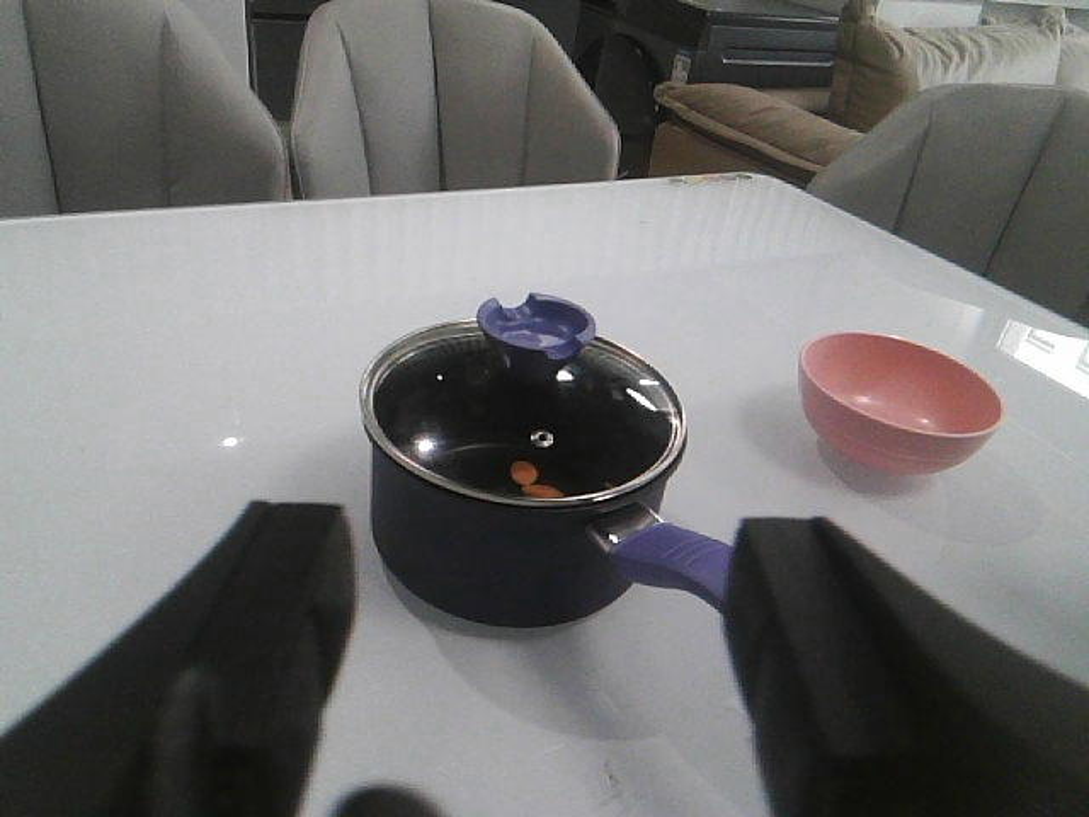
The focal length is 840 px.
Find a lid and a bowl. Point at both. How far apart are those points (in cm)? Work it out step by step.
Lid: pixel (513, 407), depth ~ 53.7 cm
Bowl: pixel (890, 400), depth ~ 63.9 cm
Gap in the image plane ~ 28.2 cm
Depth gap = 63.9 - 53.7 = 10.2 cm
Distance = sqrt(gap in the image plane**2 + depth gap**2) = sqrt(28.2**2 + 10.2**2) = 30.0 cm
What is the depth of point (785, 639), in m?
0.090
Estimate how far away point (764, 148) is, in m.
1.730
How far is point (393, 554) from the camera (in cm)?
43.5
